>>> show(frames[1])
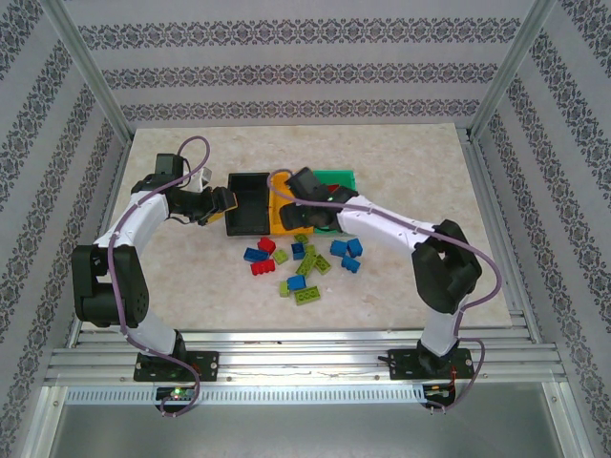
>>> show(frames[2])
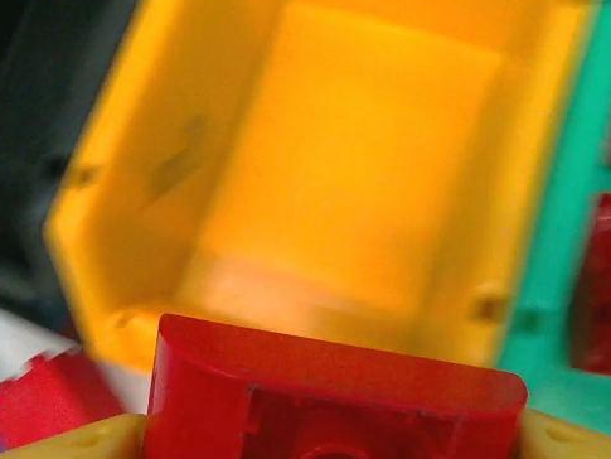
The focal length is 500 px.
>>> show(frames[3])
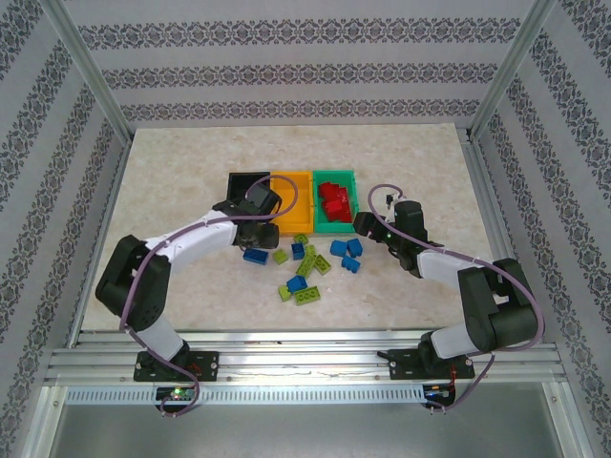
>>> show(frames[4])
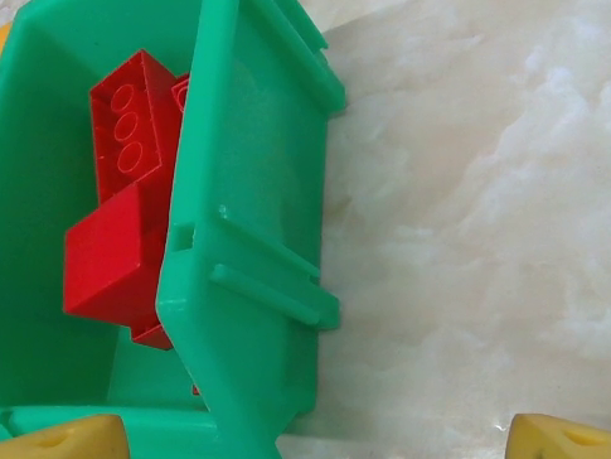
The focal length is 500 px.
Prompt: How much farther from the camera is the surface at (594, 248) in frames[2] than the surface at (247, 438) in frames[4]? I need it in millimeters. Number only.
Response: 53

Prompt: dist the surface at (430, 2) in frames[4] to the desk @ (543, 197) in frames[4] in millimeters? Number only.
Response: 102

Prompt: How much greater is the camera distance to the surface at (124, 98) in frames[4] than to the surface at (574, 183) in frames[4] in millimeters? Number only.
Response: 57

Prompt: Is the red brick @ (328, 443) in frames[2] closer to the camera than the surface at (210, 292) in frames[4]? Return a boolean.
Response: true

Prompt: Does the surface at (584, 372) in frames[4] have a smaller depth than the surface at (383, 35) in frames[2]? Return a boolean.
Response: true

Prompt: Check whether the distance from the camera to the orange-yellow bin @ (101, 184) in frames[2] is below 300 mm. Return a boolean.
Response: true

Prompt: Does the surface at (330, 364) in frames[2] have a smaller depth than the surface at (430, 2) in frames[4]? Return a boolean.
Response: true

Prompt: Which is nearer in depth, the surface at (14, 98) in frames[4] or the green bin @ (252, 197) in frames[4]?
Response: green bin @ (252, 197) in frames[4]

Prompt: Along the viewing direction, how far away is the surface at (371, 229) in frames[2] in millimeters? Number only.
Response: 203

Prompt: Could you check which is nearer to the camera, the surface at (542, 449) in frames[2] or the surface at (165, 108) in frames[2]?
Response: surface at (542, 449) in frames[2]

